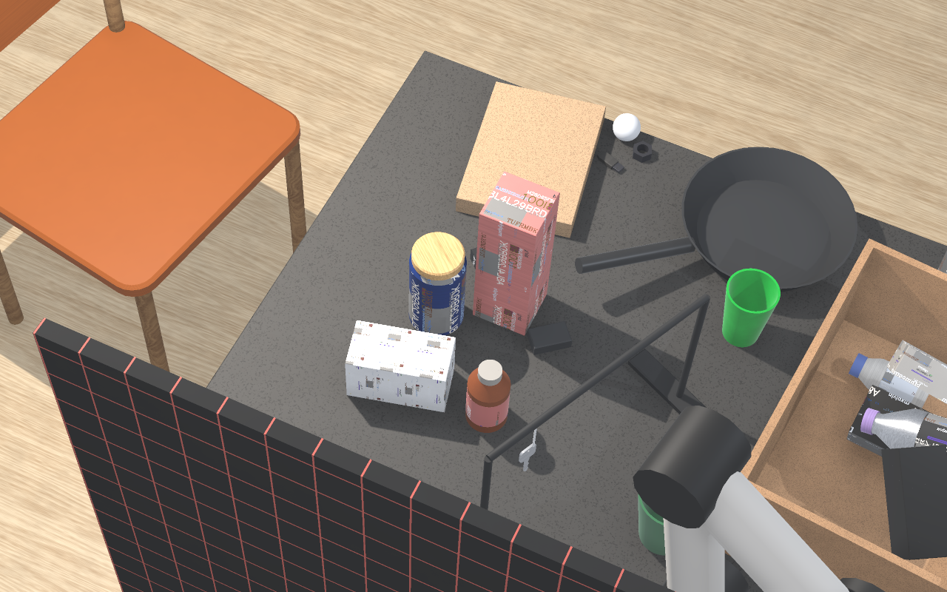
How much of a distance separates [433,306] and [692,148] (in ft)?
4.56

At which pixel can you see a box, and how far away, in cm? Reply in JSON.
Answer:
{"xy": [400, 365], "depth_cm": 205.8}

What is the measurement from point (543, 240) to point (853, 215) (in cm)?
48.2

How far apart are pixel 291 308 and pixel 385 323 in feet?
0.42

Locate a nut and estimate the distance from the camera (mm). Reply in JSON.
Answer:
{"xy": [643, 147], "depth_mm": 2359}

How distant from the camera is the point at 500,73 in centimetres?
346.3

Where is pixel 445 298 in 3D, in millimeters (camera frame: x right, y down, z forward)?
(-36, 3, 2097)

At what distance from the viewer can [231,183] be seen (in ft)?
8.86

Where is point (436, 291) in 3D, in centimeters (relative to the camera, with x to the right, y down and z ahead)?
(-4.7, -0.5, 208.2)

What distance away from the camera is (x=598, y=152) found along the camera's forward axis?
235.9 centimetres

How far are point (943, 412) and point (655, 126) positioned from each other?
137.5 centimetres

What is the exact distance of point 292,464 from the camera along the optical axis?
1601mm

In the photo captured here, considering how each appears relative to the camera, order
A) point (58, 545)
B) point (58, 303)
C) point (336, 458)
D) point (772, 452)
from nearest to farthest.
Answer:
point (336, 458) < point (772, 452) < point (58, 545) < point (58, 303)

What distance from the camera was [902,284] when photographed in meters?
2.10

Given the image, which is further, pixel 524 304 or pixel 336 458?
pixel 524 304

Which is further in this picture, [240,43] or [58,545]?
[240,43]

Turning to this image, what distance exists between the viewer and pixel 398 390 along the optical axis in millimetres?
2088

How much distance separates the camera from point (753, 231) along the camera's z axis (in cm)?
228.6

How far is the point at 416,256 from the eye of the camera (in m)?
2.07
